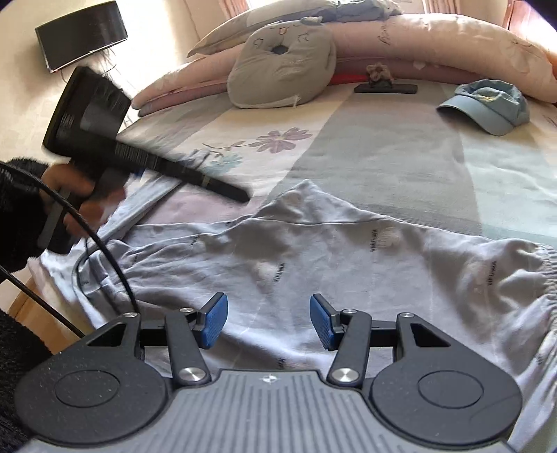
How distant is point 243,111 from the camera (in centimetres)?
63.4

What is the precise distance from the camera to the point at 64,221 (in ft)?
0.56

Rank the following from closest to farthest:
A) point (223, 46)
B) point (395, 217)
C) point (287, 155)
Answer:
point (395, 217), point (287, 155), point (223, 46)

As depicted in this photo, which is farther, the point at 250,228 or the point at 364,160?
the point at 364,160

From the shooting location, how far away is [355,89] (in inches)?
21.64

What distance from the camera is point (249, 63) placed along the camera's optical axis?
62.1 centimetres

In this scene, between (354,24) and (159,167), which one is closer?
(159,167)

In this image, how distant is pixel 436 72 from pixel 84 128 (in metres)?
0.82

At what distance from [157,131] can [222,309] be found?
0.86 meters

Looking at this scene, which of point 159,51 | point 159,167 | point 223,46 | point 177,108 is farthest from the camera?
point 159,51

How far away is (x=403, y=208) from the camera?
0.781 ft

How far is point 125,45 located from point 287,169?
221.5 centimetres

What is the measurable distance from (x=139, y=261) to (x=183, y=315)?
0.763 ft

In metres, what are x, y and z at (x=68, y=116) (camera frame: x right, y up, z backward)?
(-0.161, 0.099, -0.141)

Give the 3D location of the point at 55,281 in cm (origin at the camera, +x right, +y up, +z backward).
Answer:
(-37.1, -7.1, -32.7)

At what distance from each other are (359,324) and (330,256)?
134mm

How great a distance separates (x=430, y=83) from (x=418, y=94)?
146 millimetres

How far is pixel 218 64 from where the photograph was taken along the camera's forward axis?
83.5cm

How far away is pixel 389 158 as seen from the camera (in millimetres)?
307

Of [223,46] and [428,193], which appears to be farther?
[223,46]

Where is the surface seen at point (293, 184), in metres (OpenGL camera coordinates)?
(0.027, 0.070, -0.320)

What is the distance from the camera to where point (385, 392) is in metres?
0.05

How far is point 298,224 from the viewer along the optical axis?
24.7cm
